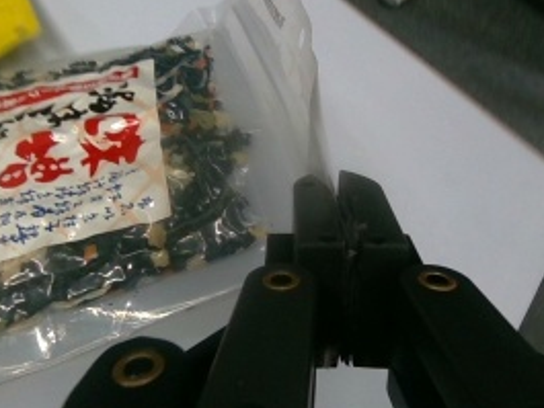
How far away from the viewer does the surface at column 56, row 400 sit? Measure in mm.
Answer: 211 mm
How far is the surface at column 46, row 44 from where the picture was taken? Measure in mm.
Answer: 286 mm
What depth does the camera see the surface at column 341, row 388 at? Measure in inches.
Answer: 9.4 in
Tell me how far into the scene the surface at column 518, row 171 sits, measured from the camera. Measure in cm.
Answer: 32.6 cm
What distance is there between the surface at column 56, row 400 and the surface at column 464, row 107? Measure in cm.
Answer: 32.8 cm
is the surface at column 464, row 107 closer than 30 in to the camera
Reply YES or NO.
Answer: YES
